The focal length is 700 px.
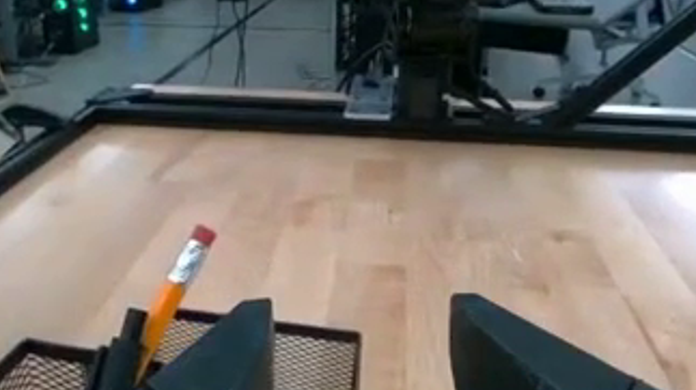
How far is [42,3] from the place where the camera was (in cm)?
438.9

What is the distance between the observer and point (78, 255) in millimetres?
493

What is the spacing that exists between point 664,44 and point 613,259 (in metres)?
0.304

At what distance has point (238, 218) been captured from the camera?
0.562 m

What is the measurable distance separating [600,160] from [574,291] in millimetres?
282

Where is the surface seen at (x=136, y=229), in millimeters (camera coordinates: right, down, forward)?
(-167, 27, 538)

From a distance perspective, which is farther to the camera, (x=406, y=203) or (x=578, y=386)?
(x=406, y=203)

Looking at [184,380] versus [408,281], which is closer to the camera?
[184,380]

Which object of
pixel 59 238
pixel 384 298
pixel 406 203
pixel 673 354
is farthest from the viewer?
pixel 406 203

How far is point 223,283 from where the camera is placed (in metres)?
0.466

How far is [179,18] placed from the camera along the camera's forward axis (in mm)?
5064

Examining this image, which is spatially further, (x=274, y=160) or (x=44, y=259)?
(x=274, y=160)

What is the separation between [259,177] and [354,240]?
0.150 meters

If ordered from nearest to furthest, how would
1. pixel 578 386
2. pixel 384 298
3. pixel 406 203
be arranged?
pixel 578 386 < pixel 384 298 < pixel 406 203

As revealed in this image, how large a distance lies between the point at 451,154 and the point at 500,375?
2.131 ft

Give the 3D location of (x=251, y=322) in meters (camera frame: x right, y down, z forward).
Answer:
(-0.013, 0.017, 0.093)

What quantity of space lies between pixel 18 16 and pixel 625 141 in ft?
14.629

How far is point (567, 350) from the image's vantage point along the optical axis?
0.084m

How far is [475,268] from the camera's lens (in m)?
0.500

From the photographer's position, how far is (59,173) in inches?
25.16

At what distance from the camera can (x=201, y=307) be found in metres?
0.439

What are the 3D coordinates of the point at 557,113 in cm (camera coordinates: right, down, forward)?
(21.9, -8.6, 75.8)

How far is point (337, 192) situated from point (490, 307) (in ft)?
1.705
